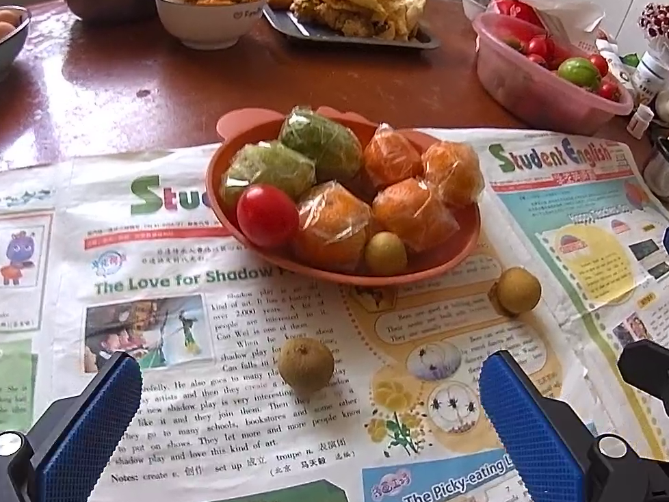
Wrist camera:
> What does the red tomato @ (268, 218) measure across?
Around 29 mm across.
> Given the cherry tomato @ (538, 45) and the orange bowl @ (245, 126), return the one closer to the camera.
That's the orange bowl.
